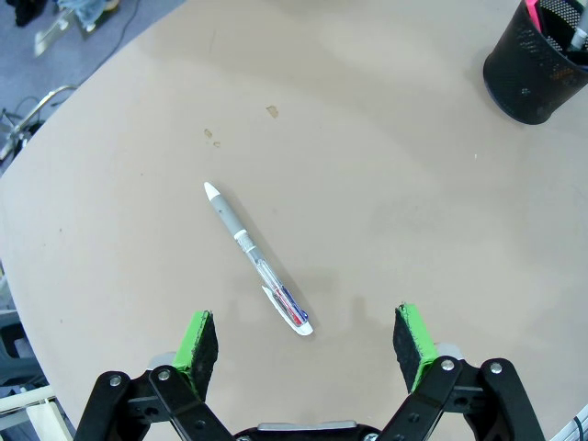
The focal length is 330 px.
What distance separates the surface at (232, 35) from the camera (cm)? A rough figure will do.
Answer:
28 centimetres
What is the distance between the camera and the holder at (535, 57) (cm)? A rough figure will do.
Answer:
16 centimetres
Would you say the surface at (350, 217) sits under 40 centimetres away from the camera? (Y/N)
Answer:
Y
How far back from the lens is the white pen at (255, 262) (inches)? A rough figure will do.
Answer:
10 inches
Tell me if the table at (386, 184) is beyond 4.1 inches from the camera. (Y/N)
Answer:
Y
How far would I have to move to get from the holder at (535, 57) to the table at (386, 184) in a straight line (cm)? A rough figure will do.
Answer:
15 centimetres
